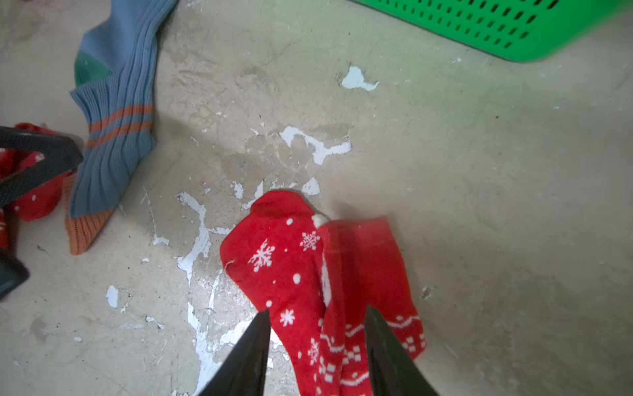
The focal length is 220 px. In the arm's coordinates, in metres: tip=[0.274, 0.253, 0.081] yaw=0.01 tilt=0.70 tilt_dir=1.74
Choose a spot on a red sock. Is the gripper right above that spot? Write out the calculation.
Red sock: at (290, 261)
Going straight down, the gripper lands at: (325, 301)
Error right in the image: about -0.028 m
Error up in the image: about 0.021 m
Image right, in the arm's axes = (cos(yaw), sin(yaw)) = (cos(0.01), sin(0.01)) = (1.000, 0.010)
Image up, in the arm's axes = (-sin(yaw), cos(yaw)) = (-0.010, 1.000)
Move = error right * image right + error up * image up = -0.028 * (1.000, 0.010) + 0.021 * (-0.010, 1.000) = (-0.028, 0.021) m
Target = tip + move = (0.274, 0.253) + (-0.028, 0.021) = (0.246, 0.274) m
Distance to move = sqrt((-0.028)^2 + 0.021^2) = 0.035 m
Lined up (within 0.02 m)? 0.035 >= 0.02, so no
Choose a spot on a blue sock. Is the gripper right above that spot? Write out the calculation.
Blue sock: at (116, 137)
Going straight down, the gripper lands at: (325, 301)
Error right in the image: about -0.191 m
Error up in the image: about 0.119 m
Image right, in the arm's axes = (cos(yaw), sin(yaw)) = (cos(0.01), sin(0.01)) = (1.000, 0.010)
Image up, in the arm's axes = (-sin(yaw), cos(yaw)) = (-0.010, 1.000)
Move = error right * image right + error up * image up = -0.191 * (1.000, 0.010) + 0.119 * (-0.010, 1.000) = (-0.192, 0.117) m
Target = tip + move = (0.274, 0.253) + (-0.192, 0.117) = (0.082, 0.370) m
Distance to move = sqrt((-0.192)^2 + 0.117^2) = 0.225 m
Lined up (within 0.02 m)? 0.225 >= 0.02, so no
